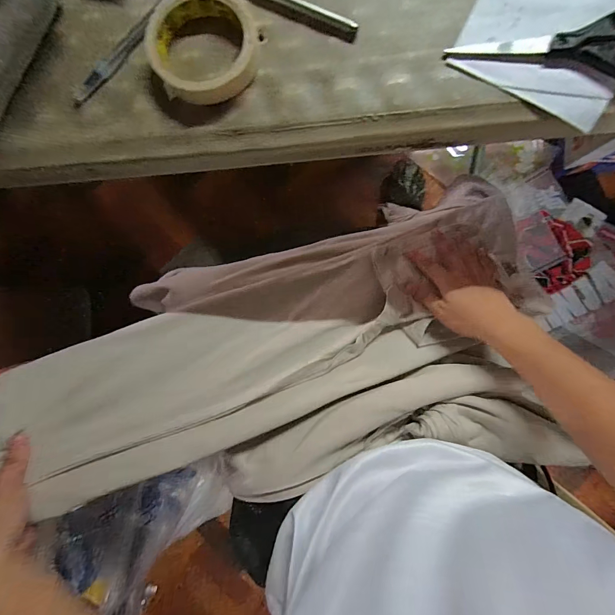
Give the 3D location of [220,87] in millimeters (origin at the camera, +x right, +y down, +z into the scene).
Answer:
(-74, -188, 277)

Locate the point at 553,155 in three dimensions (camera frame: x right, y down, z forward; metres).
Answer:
(0.758, -0.471, 1.006)

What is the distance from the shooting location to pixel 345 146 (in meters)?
0.30

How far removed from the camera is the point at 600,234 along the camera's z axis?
97.2 centimetres

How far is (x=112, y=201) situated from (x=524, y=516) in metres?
1.35

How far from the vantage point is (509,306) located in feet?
1.27

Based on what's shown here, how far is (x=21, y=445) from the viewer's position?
0.36 m

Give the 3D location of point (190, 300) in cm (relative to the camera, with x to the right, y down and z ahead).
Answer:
(-15.2, -1.1, 43.2)

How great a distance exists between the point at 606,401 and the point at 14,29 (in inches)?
24.17

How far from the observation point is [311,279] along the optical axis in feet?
1.52

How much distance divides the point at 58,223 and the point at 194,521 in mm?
933

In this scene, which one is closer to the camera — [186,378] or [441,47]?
[441,47]

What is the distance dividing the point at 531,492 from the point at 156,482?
0.64 meters

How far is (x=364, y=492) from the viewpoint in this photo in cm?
33.8

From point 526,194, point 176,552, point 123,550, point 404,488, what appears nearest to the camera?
point 404,488

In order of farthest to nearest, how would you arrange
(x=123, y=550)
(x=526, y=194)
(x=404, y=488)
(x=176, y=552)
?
(x=176, y=552)
(x=526, y=194)
(x=123, y=550)
(x=404, y=488)

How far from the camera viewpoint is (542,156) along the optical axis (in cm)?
102.3

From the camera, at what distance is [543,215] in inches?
39.63

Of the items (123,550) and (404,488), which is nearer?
(404,488)

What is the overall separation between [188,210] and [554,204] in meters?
1.11

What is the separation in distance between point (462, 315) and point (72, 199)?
115.7cm

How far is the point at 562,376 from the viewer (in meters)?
0.34

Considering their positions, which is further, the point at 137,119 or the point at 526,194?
the point at 526,194
